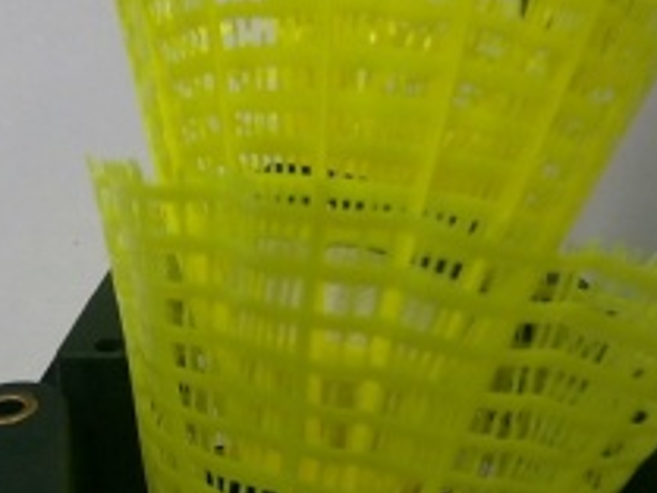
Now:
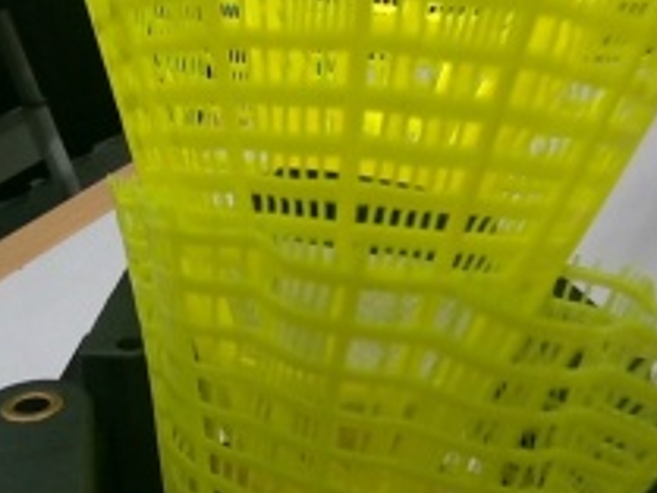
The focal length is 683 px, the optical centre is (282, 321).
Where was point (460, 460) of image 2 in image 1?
moved
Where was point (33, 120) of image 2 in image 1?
out of view
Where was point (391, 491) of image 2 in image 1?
moved
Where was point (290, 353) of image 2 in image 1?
moved
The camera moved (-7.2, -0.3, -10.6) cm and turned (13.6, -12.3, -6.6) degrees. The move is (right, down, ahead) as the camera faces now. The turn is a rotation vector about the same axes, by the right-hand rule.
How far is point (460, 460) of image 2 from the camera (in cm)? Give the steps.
Same point in image 1: it moved, so can't triangulate
Depth ≈ 6.2 cm
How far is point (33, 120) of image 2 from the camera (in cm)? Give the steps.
Same point in image 1: out of view, so can't triangulate
Depth ≈ 173.5 cm
